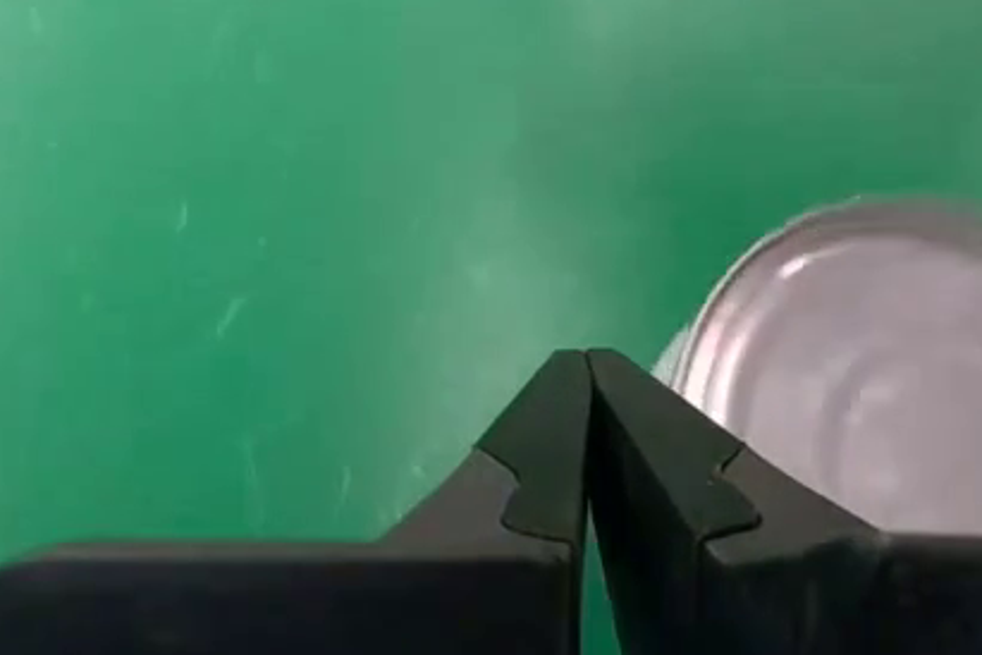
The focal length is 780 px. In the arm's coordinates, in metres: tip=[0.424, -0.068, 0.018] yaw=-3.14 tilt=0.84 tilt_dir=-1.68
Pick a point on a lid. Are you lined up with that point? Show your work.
Lid: pixel (916, 354)
Going straight down, the gripper lands at: (565, 431)
Error right in the picture ~ 0.058 m
Error up in the picture ~ 0.011 m
Picture right, in the arm's axes = (cos(yaw), sin(yaw)) = (cos(-3.14), sin(-3.14)) = (-1.000, -0.002)
Picture up, in the arm's axes = (-sin(yaw), cos(yaw)) = (0.002, -1.000)
Move = error right * picture right + error up * picture up = 0.058 * (-1.000, -0.002) + 0.011 * (0.002, -1.000) = (-0.058, -0.011) m
New position = tip + move = (0.424, -0.068) + (-0.058, -0.011) = (0.366, -0.079) m
Length of the move = sqrt((-0.058)**2 + (-0.011)**2) = 0.059 m
Lined up (within 0.02 m)? 0.059 >= 0.02, so no
